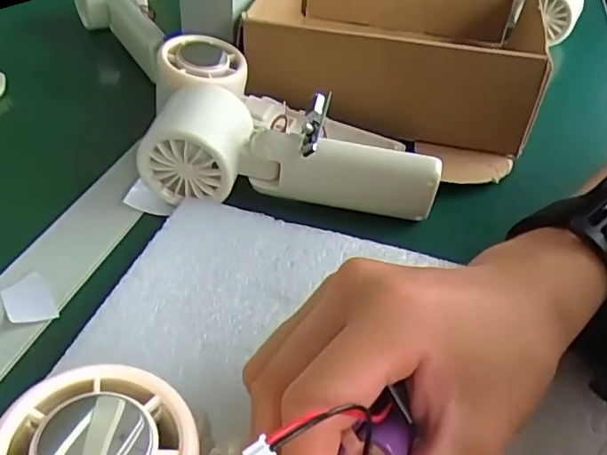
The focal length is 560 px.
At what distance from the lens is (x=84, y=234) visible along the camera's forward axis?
0.318m

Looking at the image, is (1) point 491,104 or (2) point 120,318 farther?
(1) point 491,104

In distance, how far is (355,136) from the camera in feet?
1.235

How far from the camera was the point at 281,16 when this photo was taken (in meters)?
0.593

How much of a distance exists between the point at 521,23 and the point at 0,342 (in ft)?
1.643

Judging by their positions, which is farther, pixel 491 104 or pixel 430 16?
pixel 430 16

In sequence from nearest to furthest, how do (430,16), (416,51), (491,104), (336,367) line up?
1. (336,367)
2. (416,51)
3. (491,104)
4. (430,16)

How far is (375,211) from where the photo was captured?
329mm

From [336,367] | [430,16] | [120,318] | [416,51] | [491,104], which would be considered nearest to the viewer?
[336,367]

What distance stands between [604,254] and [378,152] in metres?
0.127

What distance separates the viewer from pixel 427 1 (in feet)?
1.519

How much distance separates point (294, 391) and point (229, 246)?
0.147 m

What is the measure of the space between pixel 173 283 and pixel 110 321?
3.4 centimetres

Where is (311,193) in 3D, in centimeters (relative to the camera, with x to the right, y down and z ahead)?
(0.5, -2.0, 32.4)

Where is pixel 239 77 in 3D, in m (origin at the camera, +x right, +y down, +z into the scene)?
(-0.040, -0.094, 0.352)

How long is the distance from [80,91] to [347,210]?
0.364 metres

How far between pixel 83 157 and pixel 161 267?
43.9 cm

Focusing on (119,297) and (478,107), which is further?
(478,107)

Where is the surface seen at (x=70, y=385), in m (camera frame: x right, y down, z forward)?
(-0.069, 0.047, 0.167)

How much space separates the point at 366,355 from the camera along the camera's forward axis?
0.505 ft

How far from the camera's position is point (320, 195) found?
1.065 feet

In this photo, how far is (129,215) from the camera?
0.324 m

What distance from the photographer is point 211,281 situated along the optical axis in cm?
27.5
